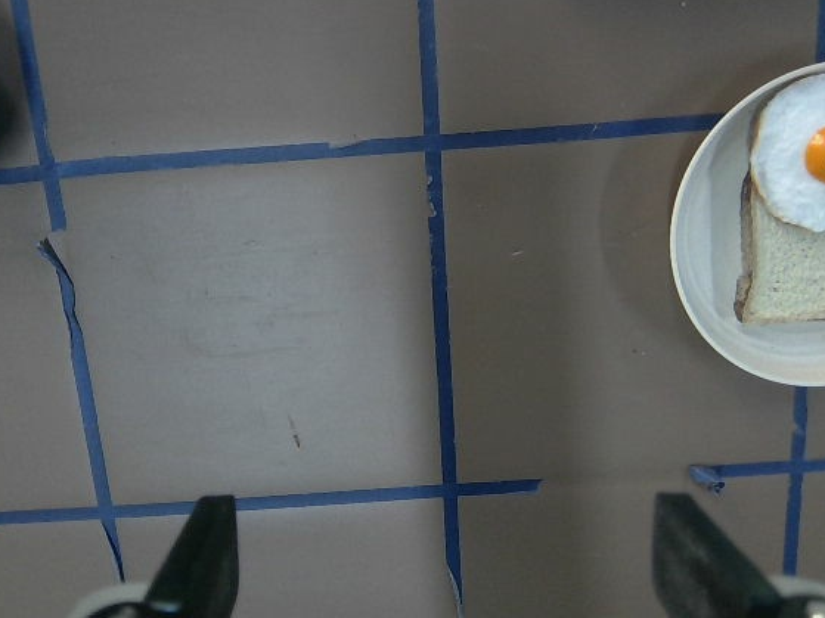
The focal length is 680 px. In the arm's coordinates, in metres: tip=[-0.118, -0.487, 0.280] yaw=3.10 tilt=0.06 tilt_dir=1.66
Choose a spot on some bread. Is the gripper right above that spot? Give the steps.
Bread: pixel (797, 278)
Where the gripper would land: (404, 280)
Gap right in the picture ≈ 0.243 m
Gap up in the picture ≈ -0.001 m
Picture right, in the arm's axes = (cos(yaw), sin(yaw)) = (cos(3.10), sin(3.10)) = (-0.999, 0.042)
Picture up, in the arm's axes = (-sin(yaw), cos(yaw)) = (-0.042, -0.999)
Move = gap right × picture right + gap up × picture up = 0.243 × (-0.999, 0.042) + (-0.001) × (-0.042, -0.999) = (-0.243, 0.011) m
Target = tip + move = (-0.118, -0.487) + (-0.243, 0.011) = (-0.361, -0.476) m
Distance to move = √((-0.243)² + 0.011²) = 0.243 m
Lined up (within 0.02 m)? 0.243 ≥ 0.02, so no
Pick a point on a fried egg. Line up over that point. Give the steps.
Fried egg: pixel (803, 146)
Where the gripper would land: (404, 280)
Gap right in the picture ≈ 0.233 m
Gap up in the picture ≈ 0.080 m
Picture right, in the arm's axes = (cos(yaw), sin(yaw)) = (cos(3.10), sin(3.10)) = (-0.999, 0.042)
Picture up, in the arm's axes = (-sin(yaw), cos(yaw)) = (-0.042, -0.999)
Move = gap right × picture right + gap up × picture up = 0.233 × (-0.999, 0.042) + 0.080 × (-0.042, -0.999) = (-0.236, -0.070) m
Target = tip + move = (-0.118, -0.487) + (-0.236, -0.070) = (-0.354, -0.557) m
Distance to move = √((-0.236)² + (-0.070)²) = 0.246 m
Lined up to begin with (within 0.02 m)? 0.246 ≥ 0.02, so no
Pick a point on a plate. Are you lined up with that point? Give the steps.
Plate: pixel (790, 353)
Where the gripper would land: (404, 280)
Gap right in the picture ≈ 0.249 m
Gap up in the picture ≈ -0.054 m
Picture right, in the arm's axes = (cos(yaw), sin(yaw)) = (cos(3.10), sin(3.10)) = (-0.999, 0.042)
Picture up, in the arm's axes = (-sin(yaw), cos(yaw)) = (-0.042, -0.999)
Move = gap right × picture right + gap up × picture up = 0.249 × (-0.999, 0.042) + (-0.054) × (-0.042, -0.999) = (-0.246, 0.064) m
Target = tip + move = (-0.118, -0.487) + (-0.246, 0.064) = (-0.364, -0.423) m
Distance to move = √((-0.246)² + 0.064²) = 0.254 m
Lined up (within 0.02 m)? 0.254 ≥ 0.02, so no
